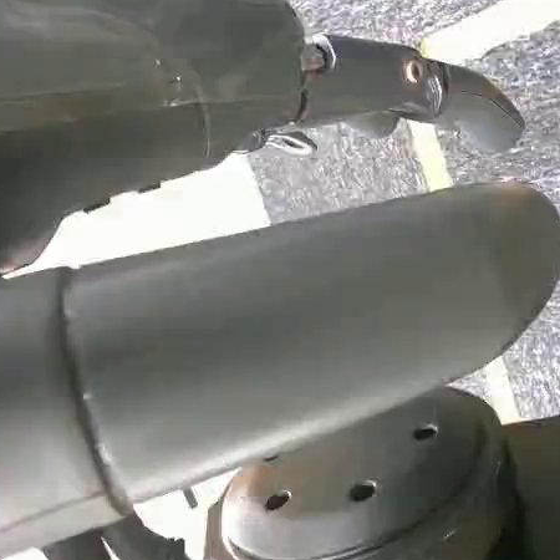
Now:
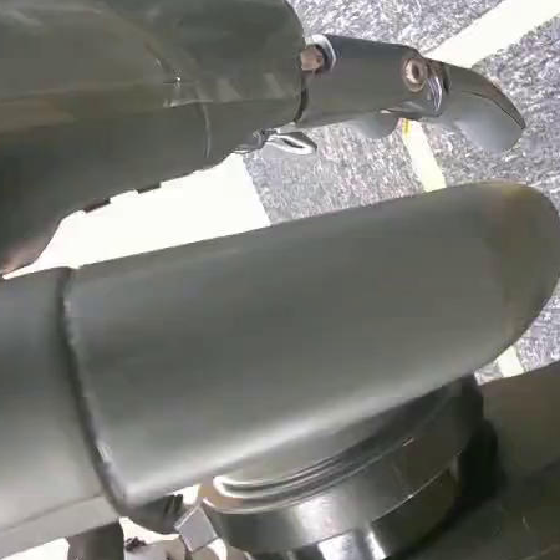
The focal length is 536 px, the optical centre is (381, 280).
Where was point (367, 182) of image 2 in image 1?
[363, 155]
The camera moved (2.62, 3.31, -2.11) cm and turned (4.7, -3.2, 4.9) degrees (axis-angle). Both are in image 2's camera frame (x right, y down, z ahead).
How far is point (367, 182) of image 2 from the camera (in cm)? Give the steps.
In image 1: (363, 155)
Lens distortion: small
Without the rotation = (363, 155) rotated by (-4.7, 3.2, -4.9) degrees = (384, 201)
Disparity in y = 201 - 182 = 19 px
Pixels from centre = 201 - 280 = -79 px
Depth = (focal length * move down - pixels from centre * move ahead) / disparity = (536 * 3.31 - (-79) * (-2.11)) / 19 = (1774.16 - 166.69) / 19 = 1607.47 / 19 = 84.6 cm
